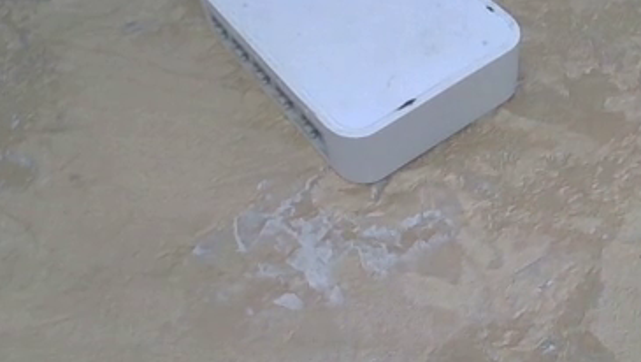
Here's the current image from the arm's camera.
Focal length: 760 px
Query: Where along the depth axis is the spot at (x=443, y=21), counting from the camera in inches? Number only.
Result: 9
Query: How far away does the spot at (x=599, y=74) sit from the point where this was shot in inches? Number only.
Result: 10
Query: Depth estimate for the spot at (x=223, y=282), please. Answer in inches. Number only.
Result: 9
